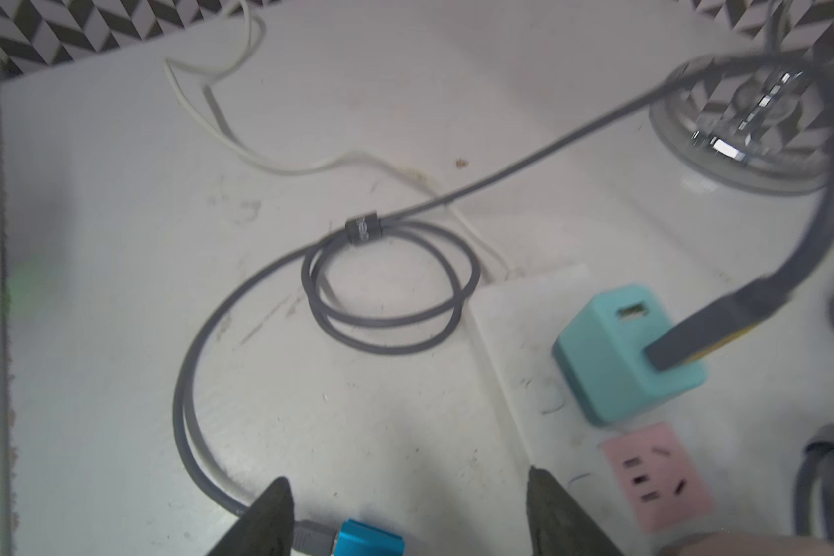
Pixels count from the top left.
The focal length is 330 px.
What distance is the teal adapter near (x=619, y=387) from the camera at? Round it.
Roughly 5 inches
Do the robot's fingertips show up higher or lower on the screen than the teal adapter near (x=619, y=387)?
Lower
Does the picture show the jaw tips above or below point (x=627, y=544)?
Above
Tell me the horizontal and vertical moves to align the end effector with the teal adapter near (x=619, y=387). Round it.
4 inches to the right; 0 inches up
